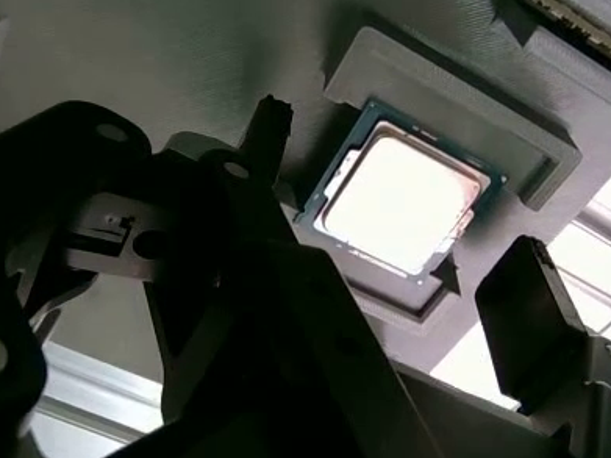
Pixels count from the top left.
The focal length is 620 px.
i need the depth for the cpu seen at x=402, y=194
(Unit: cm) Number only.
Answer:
14.2
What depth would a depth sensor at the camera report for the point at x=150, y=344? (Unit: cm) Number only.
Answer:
19.3
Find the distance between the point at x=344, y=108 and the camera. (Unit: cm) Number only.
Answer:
14.4
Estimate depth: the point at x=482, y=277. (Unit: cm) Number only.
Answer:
16.8
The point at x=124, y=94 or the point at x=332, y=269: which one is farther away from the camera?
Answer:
point at x=124, y=94
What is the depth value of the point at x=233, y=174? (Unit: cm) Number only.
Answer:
11.2
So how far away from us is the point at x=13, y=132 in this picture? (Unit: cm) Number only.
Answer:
9.8
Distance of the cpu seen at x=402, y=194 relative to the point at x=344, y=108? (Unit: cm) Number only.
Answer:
2.4
